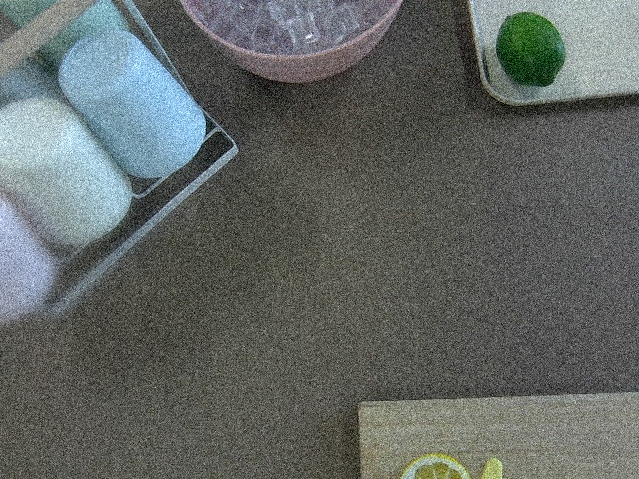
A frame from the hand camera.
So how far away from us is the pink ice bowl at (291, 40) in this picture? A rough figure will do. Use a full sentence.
Along the camera's viewing axis, the pink ice bowl at (291, 40) is 0.39m out.
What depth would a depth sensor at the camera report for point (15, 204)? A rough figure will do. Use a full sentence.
From the viewpoint of this photo, point (15, 204) is 0.30m away.
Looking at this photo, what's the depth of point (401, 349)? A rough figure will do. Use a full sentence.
Point (401, 349) has a depth from the camera of 0.40m.
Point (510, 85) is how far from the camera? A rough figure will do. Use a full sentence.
Seen from the camera, point (510, 85) lies at a depth of 0.44m.
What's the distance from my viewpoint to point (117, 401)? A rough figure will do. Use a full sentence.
The estimated depth of point (117, 401) from the camera is 0.40m.
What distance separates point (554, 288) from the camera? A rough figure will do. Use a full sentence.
The estimated depth of point (554, 288) from the camera is 0.40m.
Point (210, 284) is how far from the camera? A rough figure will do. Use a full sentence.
The distance between the lens and point (210, 284) is 0.42m.
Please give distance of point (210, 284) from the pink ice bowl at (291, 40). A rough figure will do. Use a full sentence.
The Euclidean distance from point (210, 284) to the pink ice bowl at (291, 40) measures 0.22m.
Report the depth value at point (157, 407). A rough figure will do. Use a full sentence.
The z-distance from the camera to point (157, 407) is 0.40m.
